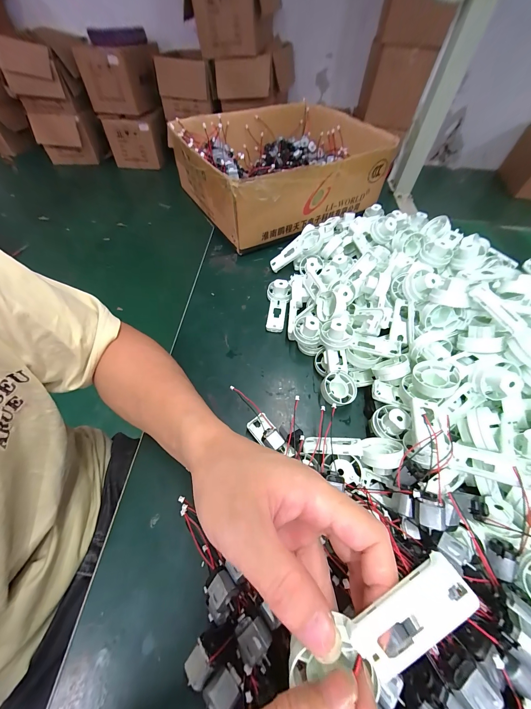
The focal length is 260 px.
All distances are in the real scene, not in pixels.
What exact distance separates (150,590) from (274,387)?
0.723ft

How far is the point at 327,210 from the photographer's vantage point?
1.652 ft

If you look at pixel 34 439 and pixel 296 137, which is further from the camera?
pixel 296 137

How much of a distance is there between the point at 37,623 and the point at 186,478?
22.8 centimetres

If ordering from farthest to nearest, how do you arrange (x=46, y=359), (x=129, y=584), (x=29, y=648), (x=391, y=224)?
(x=391, y=224) > (x=29, y=648) > (x=46, y=359) > (x=129, y=584)

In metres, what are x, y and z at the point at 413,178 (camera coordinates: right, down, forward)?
(0.352, -0.417, 0.612)

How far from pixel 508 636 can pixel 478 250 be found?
15.24 inches

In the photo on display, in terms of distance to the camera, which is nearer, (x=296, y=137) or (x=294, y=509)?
(x=294, y=509)

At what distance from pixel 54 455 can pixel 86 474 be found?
12.9cm

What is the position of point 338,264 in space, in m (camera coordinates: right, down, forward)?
(0.112, -0.137, 0.393)

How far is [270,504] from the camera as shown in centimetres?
13.9

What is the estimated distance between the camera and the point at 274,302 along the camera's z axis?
0.402 metres

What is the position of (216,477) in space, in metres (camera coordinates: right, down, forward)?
(-0.028, 0.070, 0.147)

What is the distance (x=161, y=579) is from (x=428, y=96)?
86.9cm

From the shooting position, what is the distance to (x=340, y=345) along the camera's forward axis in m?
0.307

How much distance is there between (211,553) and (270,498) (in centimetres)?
14.1

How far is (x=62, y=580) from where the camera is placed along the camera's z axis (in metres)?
0.290

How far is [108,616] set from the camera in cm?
20.7

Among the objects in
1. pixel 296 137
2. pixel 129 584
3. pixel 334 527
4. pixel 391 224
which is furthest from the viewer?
pixel 296 137

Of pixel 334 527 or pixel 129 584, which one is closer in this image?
pixel 334 527

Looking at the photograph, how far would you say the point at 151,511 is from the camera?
24.8cm

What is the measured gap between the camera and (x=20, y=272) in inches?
8.65

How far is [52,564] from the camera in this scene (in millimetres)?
284
